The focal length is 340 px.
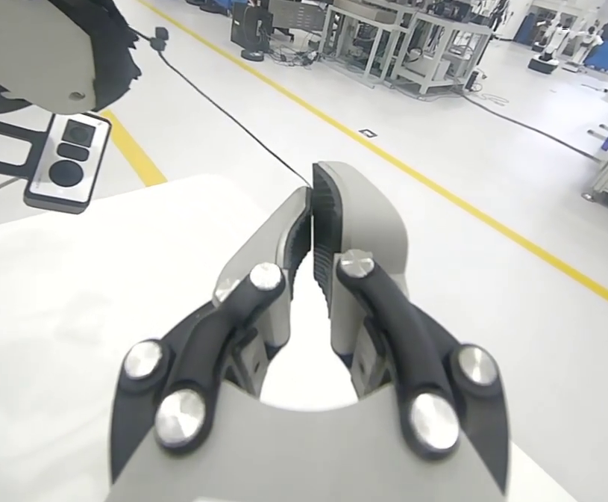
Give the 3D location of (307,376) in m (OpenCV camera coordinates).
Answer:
(0.005, 0.128, 0.393)

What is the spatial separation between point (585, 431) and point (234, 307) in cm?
155.1

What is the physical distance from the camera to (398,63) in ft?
11.340

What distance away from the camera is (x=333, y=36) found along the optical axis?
12.158ft

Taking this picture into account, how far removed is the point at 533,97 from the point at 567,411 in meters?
4.774

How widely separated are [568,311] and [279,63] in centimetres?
319.9

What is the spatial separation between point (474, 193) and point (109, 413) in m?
2.344

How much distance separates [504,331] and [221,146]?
66.51 inches

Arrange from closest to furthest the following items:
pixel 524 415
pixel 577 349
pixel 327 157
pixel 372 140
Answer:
1. pixel 524 415
2. pixel 577 349
3. pixel 327 157
4. pixel 372 140

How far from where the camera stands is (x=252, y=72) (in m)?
2.906

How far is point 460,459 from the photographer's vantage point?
59 millimetres

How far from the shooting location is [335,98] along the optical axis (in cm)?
290.3

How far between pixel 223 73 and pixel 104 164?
1.657 m

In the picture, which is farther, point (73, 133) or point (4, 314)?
point (4, 314)

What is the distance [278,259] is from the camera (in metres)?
0.091

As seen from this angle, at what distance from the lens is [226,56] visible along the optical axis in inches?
119.71

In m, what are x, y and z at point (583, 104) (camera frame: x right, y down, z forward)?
(4.204, -2.193, 4.565)

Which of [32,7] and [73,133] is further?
[73,133]

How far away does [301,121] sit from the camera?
2400mm

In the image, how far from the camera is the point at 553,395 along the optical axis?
4.143ft

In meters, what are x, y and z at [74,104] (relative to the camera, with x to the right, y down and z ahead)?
(-0.102, -0.066, 0.139)

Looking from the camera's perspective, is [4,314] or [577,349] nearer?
[4,314]

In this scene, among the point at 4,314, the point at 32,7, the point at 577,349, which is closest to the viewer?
the point at 32,7
